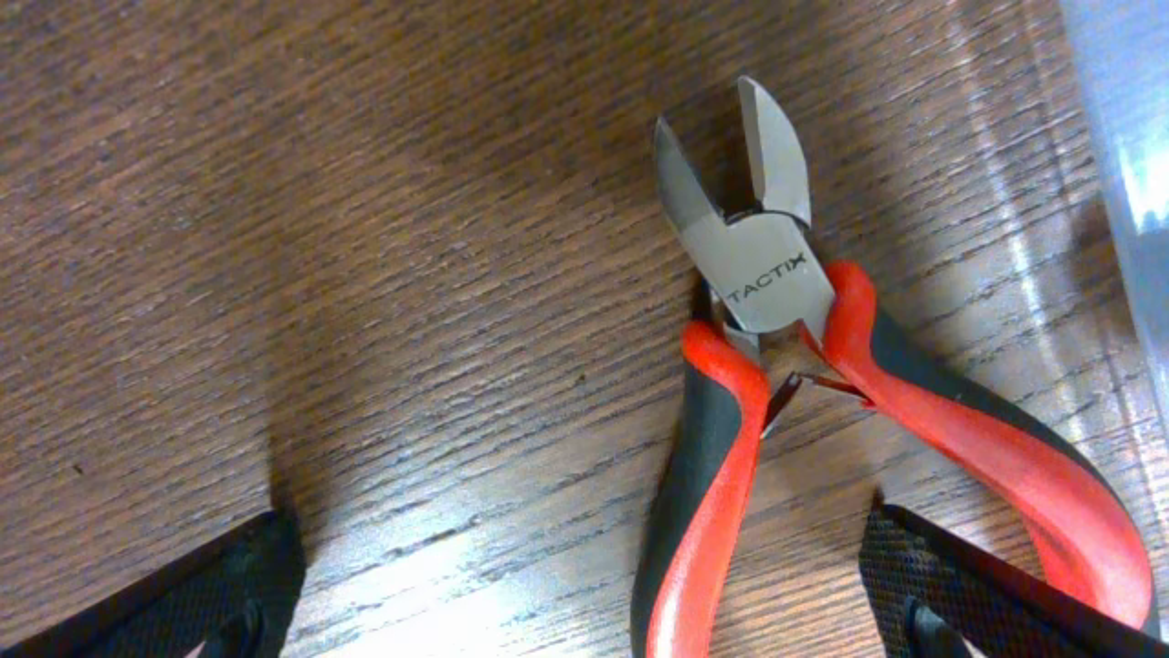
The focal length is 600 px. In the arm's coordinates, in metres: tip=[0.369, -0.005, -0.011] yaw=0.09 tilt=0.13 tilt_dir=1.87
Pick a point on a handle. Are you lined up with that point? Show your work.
Handle: pixel (700, 505)
Going straight down, the gripper lands at: (581, 533)
Offset right in the picture: about 0.017 m
Offset up in the picture: about 0.014 m
Picture right, in the arm's axes = (cos(yaw), sin(yaw)) = (cos(0.09), sin(0.09)) = (0.996, 0.090)
Picture up, in the arm's axes = (-sin(yaw), cos(yaw)) = (-0.090, 0.996)
Move = offset right * picture right + offset up * picture up = 0.017 * (0.996, 0.090) + 0.014 * (-0.090, 0.996) = (0.016, 0.015) m
Goal = tip + move = (0.369, -0.005) + (0.016, 0.015) = (0.385, 0.010) m
Length of the move = sqrt(0.016^2 + 0.015^2) = 0.022 m
Lined up (within 0.02 m)? 0.022 >= 0.02, so no
